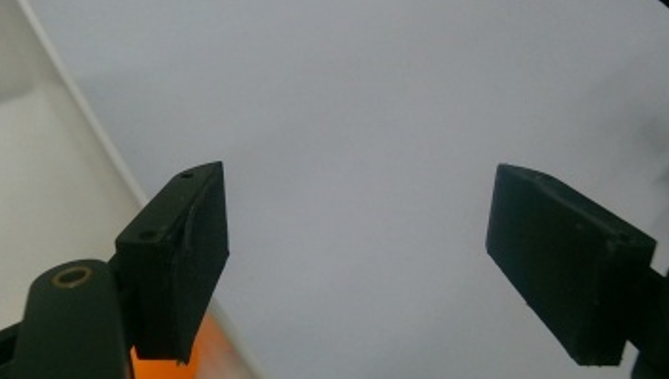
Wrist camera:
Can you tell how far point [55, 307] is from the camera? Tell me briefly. Roughly 0.059 m from the viewpoint.
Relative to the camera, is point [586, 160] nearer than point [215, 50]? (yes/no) No
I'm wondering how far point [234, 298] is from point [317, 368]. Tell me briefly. My estimate is 0.056 m.
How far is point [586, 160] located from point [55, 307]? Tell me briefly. It's about 0.370 m.
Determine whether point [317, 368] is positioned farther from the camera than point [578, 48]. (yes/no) No
